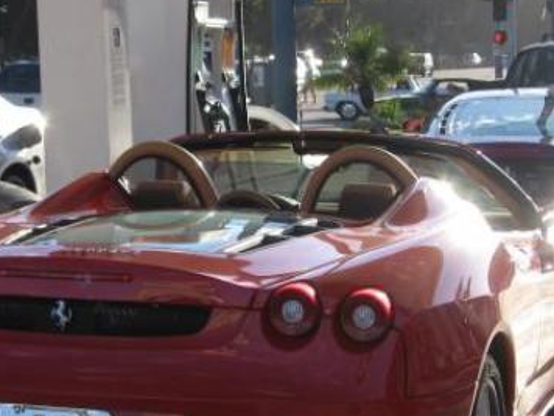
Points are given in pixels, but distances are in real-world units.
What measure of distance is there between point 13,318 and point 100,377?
337 millimetres

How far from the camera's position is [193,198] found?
535 centimetres

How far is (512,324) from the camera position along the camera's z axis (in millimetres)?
4659

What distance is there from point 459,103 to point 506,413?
21.8 ft

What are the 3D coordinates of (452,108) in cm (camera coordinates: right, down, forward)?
(128, -73, 1110)

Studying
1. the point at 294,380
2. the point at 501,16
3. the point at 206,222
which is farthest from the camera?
the point at 501,16

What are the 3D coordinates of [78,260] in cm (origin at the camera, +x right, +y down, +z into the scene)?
(-53, 14, 404)

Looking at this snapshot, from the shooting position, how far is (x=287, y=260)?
409 centimetres

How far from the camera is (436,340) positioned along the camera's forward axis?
3.97 m

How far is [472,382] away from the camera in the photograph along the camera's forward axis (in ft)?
13.4

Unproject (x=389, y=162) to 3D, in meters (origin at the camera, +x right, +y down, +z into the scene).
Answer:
(0.37, -0.15, 5.00)

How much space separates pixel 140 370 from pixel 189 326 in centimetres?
17

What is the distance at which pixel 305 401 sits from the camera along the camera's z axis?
3.77 meters

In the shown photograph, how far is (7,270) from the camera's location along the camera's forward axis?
160 inches

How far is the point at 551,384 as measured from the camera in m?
5.75

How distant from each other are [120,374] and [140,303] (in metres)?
0.20

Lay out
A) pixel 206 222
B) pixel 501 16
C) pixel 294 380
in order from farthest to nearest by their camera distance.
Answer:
pixel 501 16 > pixel 206 222 > pixel 294 380

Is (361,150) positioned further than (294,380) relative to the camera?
Yes

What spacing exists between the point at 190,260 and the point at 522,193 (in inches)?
78.8

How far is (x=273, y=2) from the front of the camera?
67.6 feet

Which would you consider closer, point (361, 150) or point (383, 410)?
point (383, 410)

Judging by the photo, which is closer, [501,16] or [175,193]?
[175,193]

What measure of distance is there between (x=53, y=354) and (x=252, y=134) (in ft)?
6.61
